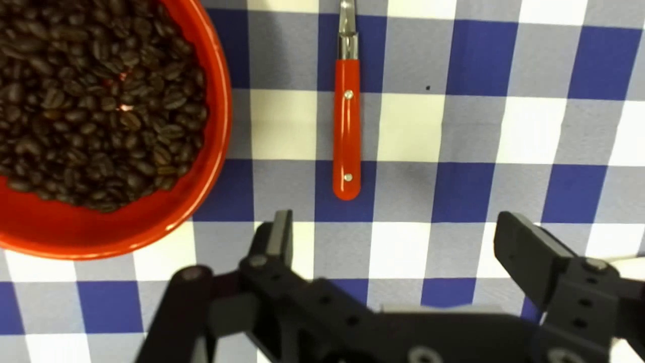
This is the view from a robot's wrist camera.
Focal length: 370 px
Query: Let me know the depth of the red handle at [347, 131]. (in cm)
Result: About 22.4 centimetres.
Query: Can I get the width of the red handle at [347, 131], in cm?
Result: It's about 1.6 centimetres across.
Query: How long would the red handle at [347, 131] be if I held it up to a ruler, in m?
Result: 0.086 metres end to end.
